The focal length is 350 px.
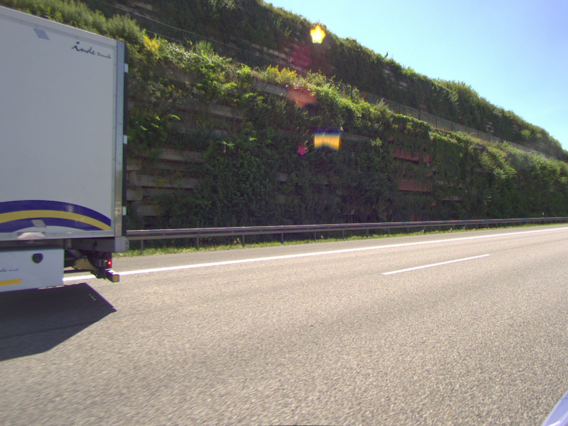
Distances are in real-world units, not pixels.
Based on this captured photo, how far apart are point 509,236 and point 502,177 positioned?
21.1m

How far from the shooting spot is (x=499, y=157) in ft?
125

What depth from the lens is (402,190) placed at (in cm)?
2473

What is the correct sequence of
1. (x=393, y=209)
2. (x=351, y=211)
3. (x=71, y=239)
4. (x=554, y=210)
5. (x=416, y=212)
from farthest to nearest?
(x=554, y=210), (x=416, y=212), (x=393, y=209), (x=351, y=211), (x=71, y=239)

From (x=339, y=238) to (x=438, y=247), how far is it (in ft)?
15.9

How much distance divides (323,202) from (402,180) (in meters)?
9.30

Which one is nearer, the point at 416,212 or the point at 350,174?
the point at 350,174

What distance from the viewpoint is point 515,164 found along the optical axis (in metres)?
41.3

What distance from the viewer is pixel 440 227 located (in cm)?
2713

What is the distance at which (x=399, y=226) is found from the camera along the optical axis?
25077mm

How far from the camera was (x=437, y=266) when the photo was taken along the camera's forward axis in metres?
8.92

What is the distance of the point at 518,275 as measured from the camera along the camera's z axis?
761cm

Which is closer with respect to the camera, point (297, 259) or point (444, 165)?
point (297, 259)

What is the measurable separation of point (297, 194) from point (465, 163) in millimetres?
21675

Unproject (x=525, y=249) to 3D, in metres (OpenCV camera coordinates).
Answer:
(9.01, 1.30, 12.67)

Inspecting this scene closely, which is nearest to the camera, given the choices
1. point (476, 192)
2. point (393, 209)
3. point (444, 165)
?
point (393, 209)

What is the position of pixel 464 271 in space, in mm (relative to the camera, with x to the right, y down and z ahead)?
(4341, 1339, 8264)

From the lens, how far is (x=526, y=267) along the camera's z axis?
348 inches

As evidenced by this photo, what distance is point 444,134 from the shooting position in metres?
31.5

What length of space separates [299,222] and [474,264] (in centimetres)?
1103

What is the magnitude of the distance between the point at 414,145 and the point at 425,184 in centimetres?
321

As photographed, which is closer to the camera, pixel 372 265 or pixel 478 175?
pixel 372 265

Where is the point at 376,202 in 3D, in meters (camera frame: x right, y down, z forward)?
(6.42, -0.70, 23.86)
